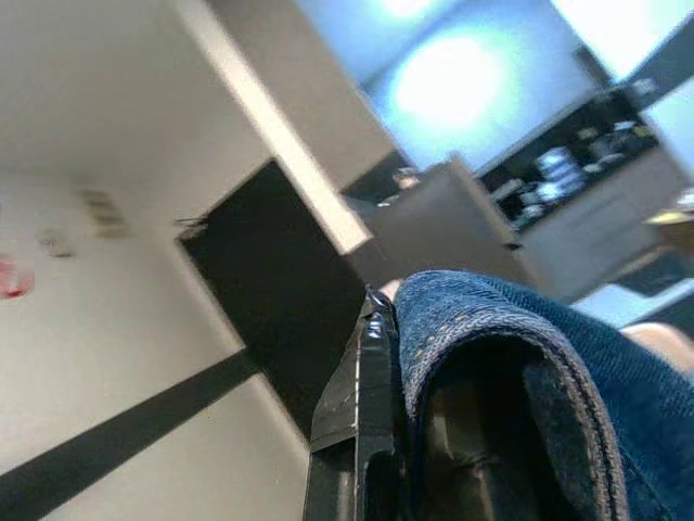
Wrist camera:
How far does the camera sit from pixel (460,326)? Roughly is fine. Write numbers in words. Answer: Seven centimetres
How far from the camera would you say pixel (421,356) is? Roughly is fine. Write numbers in words. Answer: Seven centimetres
Camera distance of pixel (560,394)? Roughly is fine. Write numbers in words. Answer: Six centimetres
Find the distance between pixel (390,420) and the camera. Roughly is fine. Write numbers in words. Answer: Six centimetres
Guess how far pixel (416,335) is from the lens. Roughly is fine. Write numbers in words. Answer: Eight centimetres
How far back from the lens is pixel (412,407)? Roughly is fine. Write numbers in words. Answer: Six centimetres
Pixel (389,361) — depth? Roughly is fine. Write numbers in words. Answer: Seven centimetres
